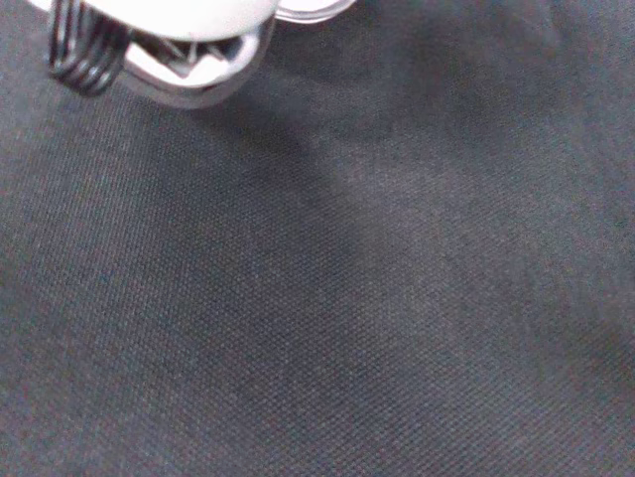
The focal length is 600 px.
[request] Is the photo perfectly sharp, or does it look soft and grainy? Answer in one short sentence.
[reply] The photo looks somewhat soft and grainy.
[request] I need the actual distance from the cloth at x=397, y=299 to point x=612, y=80, not the on-screen one. (Unit: cm) No need to be exact.
[reply] 8 centimeters
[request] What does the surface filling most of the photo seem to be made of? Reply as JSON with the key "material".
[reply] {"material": "woven fabric"}
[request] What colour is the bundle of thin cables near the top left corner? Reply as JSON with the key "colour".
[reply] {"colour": "black"}
